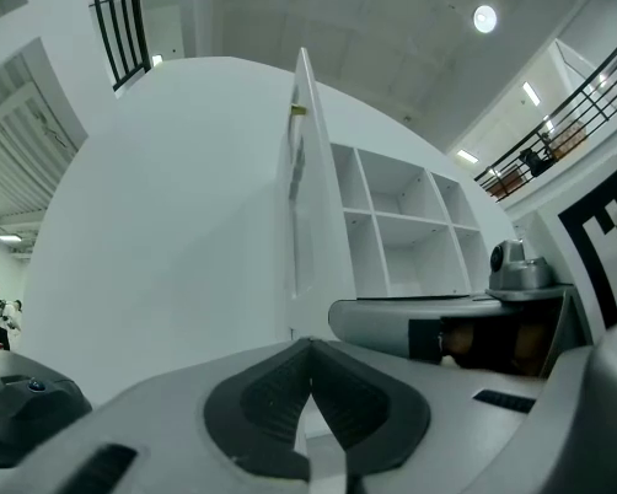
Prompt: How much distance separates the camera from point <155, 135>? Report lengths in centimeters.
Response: approx. 76.7 cm

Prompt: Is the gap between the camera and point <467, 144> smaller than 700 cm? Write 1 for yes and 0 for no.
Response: 1

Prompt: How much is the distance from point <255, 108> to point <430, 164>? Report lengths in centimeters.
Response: approx. 141.6 cm

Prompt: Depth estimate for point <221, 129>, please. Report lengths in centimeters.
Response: approx. 87.1 cm

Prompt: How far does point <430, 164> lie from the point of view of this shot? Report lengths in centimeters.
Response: approx. 132.6 cm

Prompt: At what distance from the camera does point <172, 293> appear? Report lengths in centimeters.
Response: approx. 54.8 cm

